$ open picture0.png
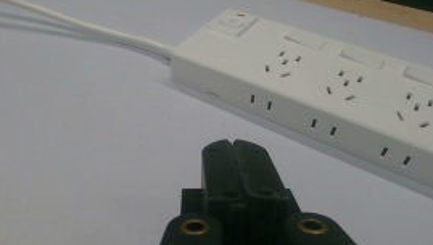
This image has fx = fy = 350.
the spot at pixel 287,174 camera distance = 20.8 centimeters
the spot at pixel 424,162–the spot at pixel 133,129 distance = 17.4 centimeters
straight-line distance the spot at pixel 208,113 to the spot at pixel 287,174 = 7.1 centimeters
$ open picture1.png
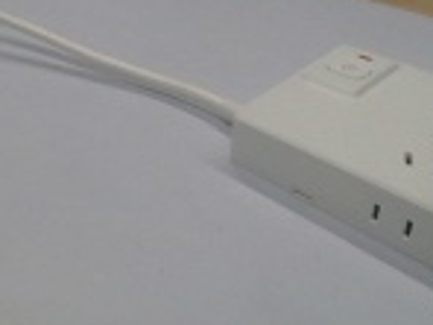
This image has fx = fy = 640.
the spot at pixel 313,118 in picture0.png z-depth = 22.3 centimeters
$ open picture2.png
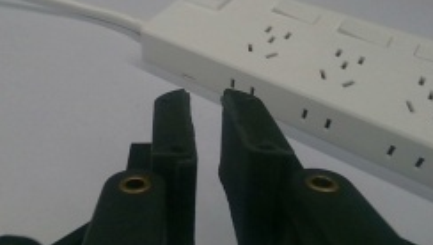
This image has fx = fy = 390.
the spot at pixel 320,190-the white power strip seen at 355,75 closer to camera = The spot at pixel 320,190
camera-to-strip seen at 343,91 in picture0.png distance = 23.0 centimeters
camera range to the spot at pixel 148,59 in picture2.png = 25.0 centimeters
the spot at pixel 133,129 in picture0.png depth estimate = 22.9 centimeters
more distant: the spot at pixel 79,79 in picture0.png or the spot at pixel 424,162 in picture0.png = The spot at pixel 79,79 in picture0.png
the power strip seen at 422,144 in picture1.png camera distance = 25.9 centimeters
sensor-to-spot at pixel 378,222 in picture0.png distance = 18.8 centimeters
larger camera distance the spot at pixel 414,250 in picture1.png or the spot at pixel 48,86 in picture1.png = The spot at pixel 48,86 in picture1.png
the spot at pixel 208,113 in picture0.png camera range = 24.5 centimeters
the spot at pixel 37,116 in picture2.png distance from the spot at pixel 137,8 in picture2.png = 13.0 centimeters
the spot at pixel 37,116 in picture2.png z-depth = 21.5 centimeters
